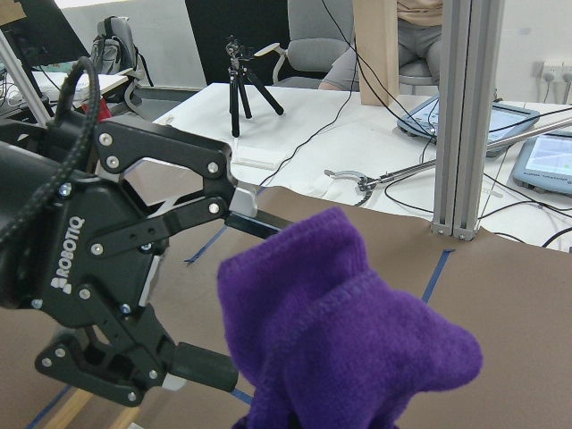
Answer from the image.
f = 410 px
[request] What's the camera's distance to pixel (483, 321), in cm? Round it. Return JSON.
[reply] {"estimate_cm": 55}
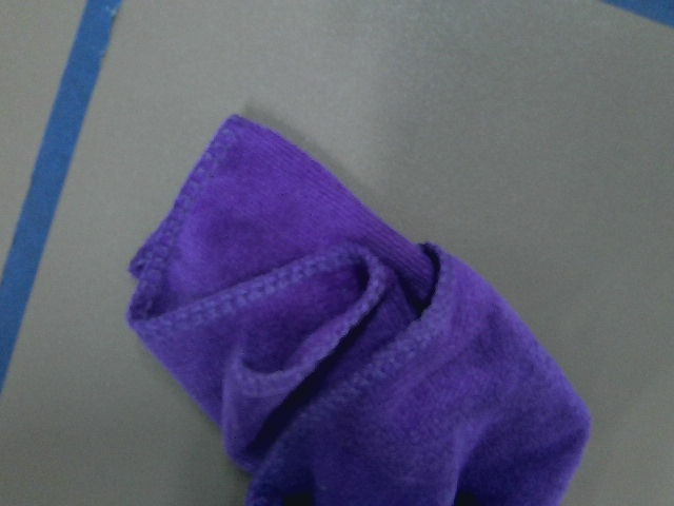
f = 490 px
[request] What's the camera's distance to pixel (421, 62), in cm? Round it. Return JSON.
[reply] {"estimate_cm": 14}
